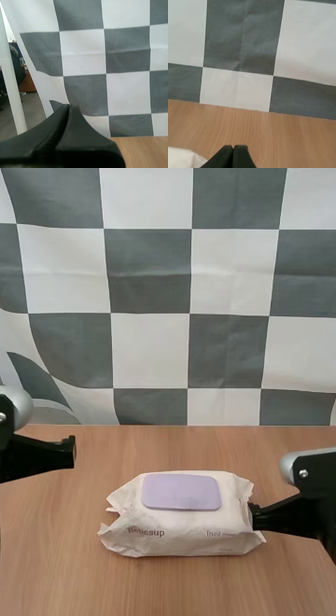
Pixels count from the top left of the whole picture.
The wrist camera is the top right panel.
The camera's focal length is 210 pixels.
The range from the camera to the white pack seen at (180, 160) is 228 millimetres.
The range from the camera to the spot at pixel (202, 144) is 346 millimetres.
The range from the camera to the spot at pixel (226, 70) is 456 millimetres.
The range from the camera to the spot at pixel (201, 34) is 445 millimetres.
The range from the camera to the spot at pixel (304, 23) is 409 millimetres.
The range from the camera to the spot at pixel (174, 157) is 230 millimetres.
